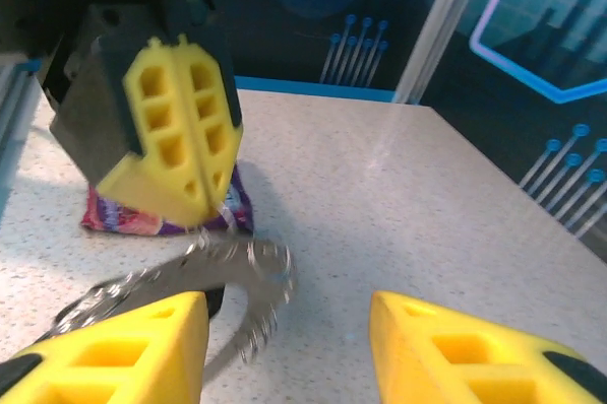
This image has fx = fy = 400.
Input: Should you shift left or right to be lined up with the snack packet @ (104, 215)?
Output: left
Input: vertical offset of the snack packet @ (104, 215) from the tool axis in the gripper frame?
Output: 132 mm down
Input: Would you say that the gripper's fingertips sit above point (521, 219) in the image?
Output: no
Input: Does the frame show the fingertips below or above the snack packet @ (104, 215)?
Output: below
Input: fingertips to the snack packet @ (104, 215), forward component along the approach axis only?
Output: 237 mm
